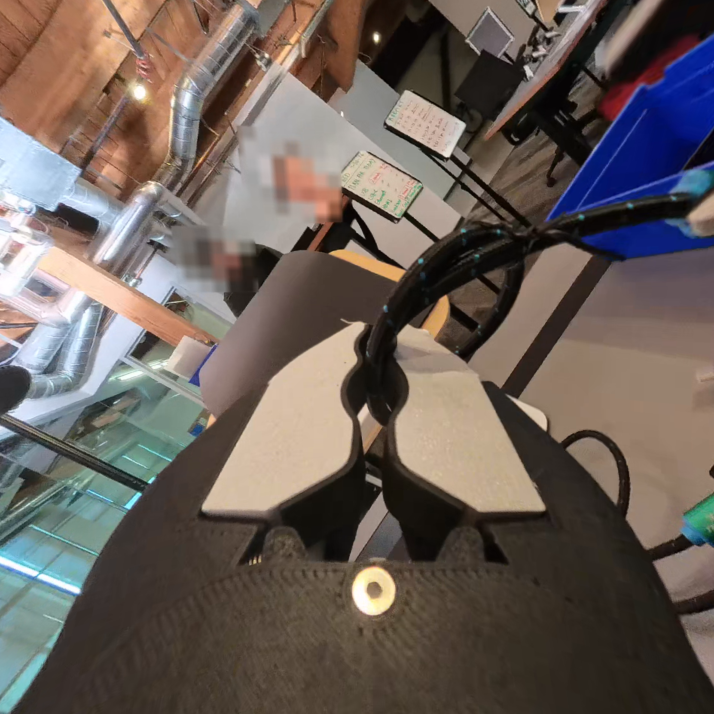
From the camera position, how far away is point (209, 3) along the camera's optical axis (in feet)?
10.27

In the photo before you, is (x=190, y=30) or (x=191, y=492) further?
(x=190, y=30)

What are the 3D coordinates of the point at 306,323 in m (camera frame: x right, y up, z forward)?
(-0.068, 0.048, 0.490)

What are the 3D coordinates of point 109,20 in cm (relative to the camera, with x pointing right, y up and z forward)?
(-162.5, 223.4, 235.9)

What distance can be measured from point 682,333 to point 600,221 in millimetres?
315

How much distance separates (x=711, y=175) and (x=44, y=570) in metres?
7.13

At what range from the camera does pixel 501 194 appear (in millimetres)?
3913

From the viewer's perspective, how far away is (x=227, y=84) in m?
3.68

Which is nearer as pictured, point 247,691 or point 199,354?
point 247,691

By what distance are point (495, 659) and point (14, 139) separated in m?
2.57

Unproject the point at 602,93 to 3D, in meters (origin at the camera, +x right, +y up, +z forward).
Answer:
(2.183, 2.340, 2.897)

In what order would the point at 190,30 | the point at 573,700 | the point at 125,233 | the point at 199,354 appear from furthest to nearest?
the point at 190,30
the point at 125,233
the point at 199,354
the point at 573,700

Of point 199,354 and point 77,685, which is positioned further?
point 199,354

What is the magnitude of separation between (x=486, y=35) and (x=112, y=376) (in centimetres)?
500.5

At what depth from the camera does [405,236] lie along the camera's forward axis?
461.0cm

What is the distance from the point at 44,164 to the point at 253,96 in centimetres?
301.9

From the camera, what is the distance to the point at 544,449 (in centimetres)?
7.3

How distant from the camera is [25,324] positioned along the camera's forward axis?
10.612 ft

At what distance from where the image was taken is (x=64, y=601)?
193.17 inches

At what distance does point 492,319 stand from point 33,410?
13.466 feet

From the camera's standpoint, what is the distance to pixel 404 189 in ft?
4.79

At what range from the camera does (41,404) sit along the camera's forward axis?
3216 millimetres

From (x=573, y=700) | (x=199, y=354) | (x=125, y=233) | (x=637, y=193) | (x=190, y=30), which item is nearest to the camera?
(x=573, y=700)
